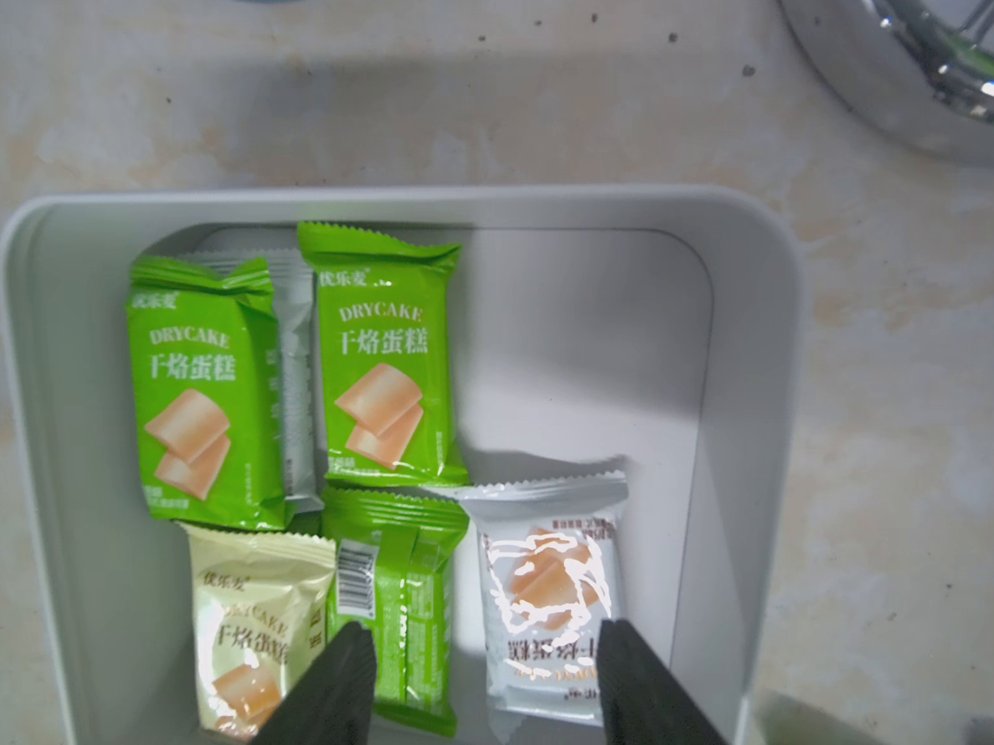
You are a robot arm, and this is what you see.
the white cookie packet at <545, 526> from gripper fingertips (meters):
0.049
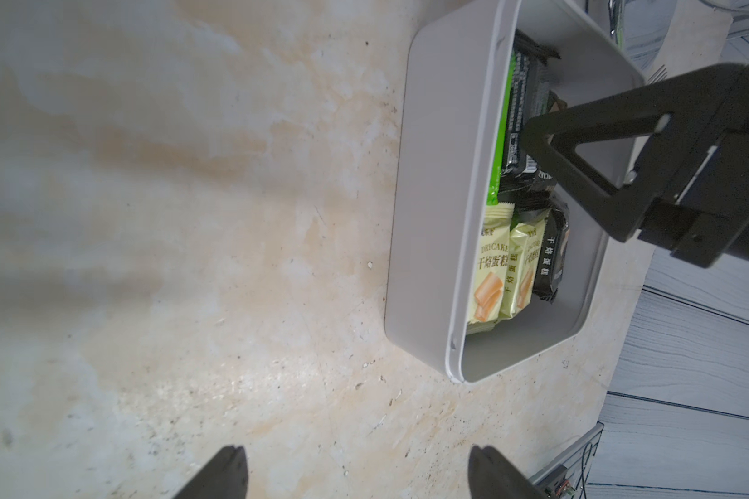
the storage box at <461, 48> from gripper fingertips (meters):
0.163
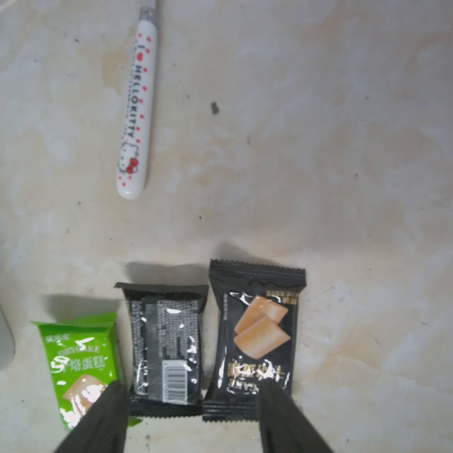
the black packet at <258, 331> from gripper fingertips (meters):
0.054
